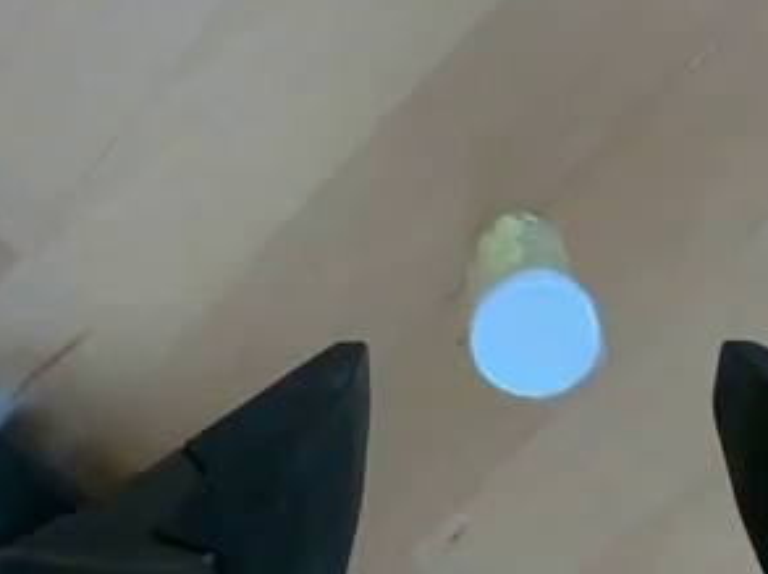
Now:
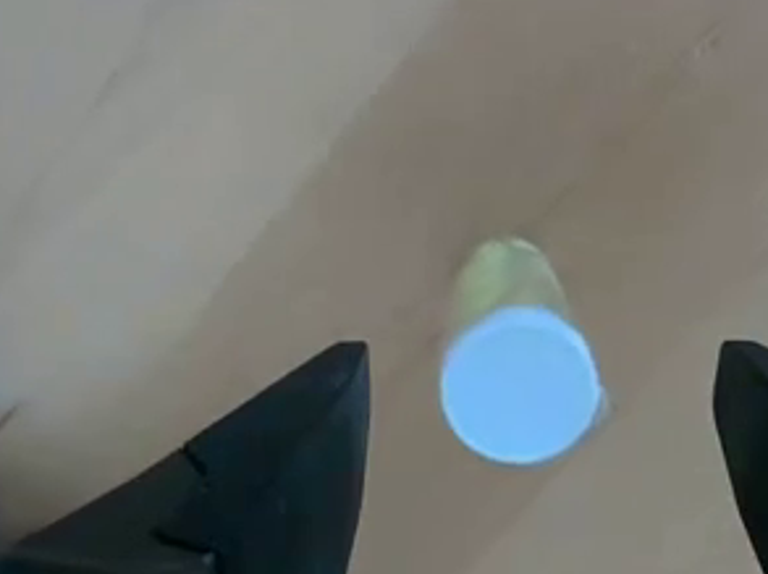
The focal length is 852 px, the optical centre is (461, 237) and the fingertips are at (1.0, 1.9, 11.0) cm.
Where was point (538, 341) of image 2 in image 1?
[554, 298]
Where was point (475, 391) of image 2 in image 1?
[500, 336]
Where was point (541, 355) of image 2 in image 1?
[556, 309]
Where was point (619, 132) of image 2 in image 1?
[624, 126]
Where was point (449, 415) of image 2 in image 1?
[474, 353]
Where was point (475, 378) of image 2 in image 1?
[501, 325]
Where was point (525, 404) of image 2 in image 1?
[541, 347]
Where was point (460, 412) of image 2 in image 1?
[481, 353]
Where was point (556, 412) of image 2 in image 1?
[563, 355]
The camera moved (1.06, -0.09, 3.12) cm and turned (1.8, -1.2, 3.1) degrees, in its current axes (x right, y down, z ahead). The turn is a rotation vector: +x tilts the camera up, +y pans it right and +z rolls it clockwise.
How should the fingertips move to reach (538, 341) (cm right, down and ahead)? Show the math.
Same point in image 1: (554, 298)
Lens distortion: small
With the camera's turn undone = (554, 298) rotated by (-1.8, 1.2, -3.1) degrees = (576, 320)
Parallax in x = 576 - 538 = 38 px
Pixels from centre = 576 - 461 = 115 px
Depth = (focal length * move right - pixels from centre * move ahead) / parallax = (852 * 1.06 - 115 * 3.12) / 38 = (903.12 - 358.8) / 38 = 544.32 / 38 = 14.3 cm
Right of the camera = (x - centre x) * depth / focal length = (538 - 461) * 14.3 / 852 = 1.3 cm
Down from the camera = (y - centre y) * depth / focal length = (341 - 237) * 14.3 / 852 = 1.7 cm
Offset = (right, down, depth) - fingertips = (1.3, 1.7, 14.3) - (1.0, 1.9, 11.0) = (0.3, -0.2, 3.3) cm
Between the fingers? no
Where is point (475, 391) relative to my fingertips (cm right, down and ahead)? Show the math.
Same point in image 1: (500, 336)
Lens distortion: small
With the camera's turn undone = (500, 336) rotated by (-1.8, 1.2, -3.1) degrees = (524, 361)
Parallax in x = 524 - 475 = 49 px
Pixels from centre = 524 - 461 = 63 px
Depth = (focal length * move right - pixels from centre * move ahead) / parallax = (852 * 1.06 - 63 * 3.12) / 49 = (903.12 - 196.56) / 49 = 706.56 / 49 = 14.4 cm
Right of the camera = (x - centre x) * depth / focal length = (475 - 461) * 14.4 / 852 = 0.2 cm
Down from the camera = (y - centre y) * depth / focal length = (391 - 237) * 14.4 / 852 = 2.6 cm
Offset = (right, down, depth) - fingertips = (0.2, 2.6, 14.4) - (1.0, 1.9, 11.0) = (-0.8, 0.7, 3.4) cm
Between the fingers? no
